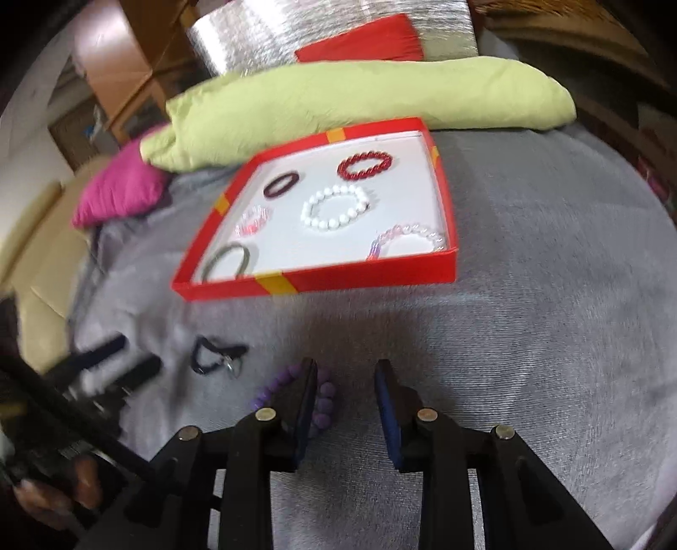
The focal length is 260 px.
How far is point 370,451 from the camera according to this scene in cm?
12.5

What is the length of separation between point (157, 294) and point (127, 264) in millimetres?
265

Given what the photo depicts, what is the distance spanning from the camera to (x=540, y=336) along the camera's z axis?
0.12 m

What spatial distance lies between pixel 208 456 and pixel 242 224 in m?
0.28

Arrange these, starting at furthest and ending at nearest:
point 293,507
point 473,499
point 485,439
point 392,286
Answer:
point 392,286
point 293,507
point 473,499
point 485,439

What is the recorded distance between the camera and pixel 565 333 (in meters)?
0.12

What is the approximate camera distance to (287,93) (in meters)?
0.30

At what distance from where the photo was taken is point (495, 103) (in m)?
0.23

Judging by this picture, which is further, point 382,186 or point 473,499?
point 382,186

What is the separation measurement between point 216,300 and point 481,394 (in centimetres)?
23.4

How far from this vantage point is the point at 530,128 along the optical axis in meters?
0.26

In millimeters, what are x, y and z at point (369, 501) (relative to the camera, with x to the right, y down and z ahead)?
(14, 110, 109)

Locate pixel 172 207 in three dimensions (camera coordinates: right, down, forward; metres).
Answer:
(-0.423, -0.224, 0.513)

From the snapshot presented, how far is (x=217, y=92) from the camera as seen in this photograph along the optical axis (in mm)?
368

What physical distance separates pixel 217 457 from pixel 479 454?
8.2cm

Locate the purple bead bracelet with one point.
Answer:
(324, 404)

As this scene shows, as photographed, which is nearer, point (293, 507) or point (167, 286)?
point (293, 507)

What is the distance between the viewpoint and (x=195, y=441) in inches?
2.39
